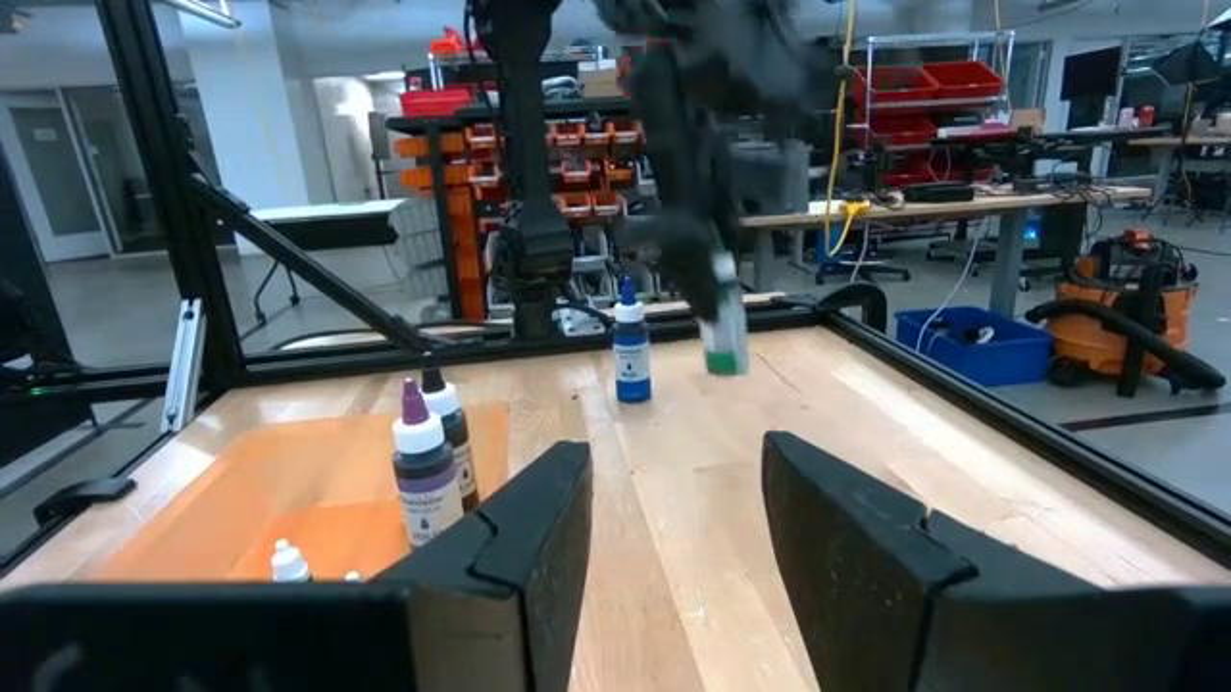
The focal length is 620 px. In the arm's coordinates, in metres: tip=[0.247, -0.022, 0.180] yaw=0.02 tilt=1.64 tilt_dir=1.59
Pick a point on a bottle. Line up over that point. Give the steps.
Bottle: pixel (429, 496)
Where the gripper would land: below the picture
Offset right in the picture ~ -0.134 m
Offset up in the picture ~ 0.225 m
Picture right, in the arm's axes = (cos(yaw), sin(yaw)) = (cos(0.02), sin(0.02)) = (1.000, 0.020)
Picture up, in the arm's axes = (-sin(yaw), cos(yaw)) = (-0.020, 1.000)
Move = offset right * picture right + offset up * picture up = -0.134 * (1.000, 0.020) + 0.225 * (-0.020, 1.000) = (-0.139, 0.222) m
Target = tip + move = (0.247, -0.022) + (-0.139, 0.222) = (0.108, 0.200) m
Length of the move = sqrt((-0.139)**2 + 0.222**2) = 0.262 m
Lined up already (within 0.02 m)? 0.262 >= 0.02, so no
